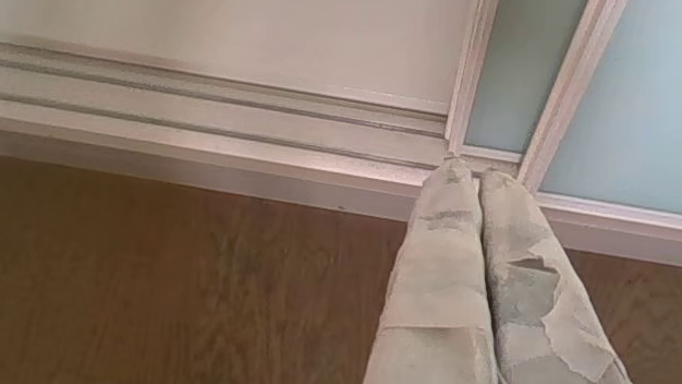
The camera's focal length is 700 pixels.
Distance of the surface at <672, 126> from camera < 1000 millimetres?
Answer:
yes
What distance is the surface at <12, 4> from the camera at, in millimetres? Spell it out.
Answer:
eight hundred twenty-seven millimetres
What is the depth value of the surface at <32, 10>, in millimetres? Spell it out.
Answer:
eight hundred twenty-three millimetres
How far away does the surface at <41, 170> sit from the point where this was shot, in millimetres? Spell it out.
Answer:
eight hundred fifteen millimetres
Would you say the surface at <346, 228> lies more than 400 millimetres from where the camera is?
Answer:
yes
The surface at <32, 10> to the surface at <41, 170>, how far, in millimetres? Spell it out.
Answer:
one hundred seventy-nine millimetres
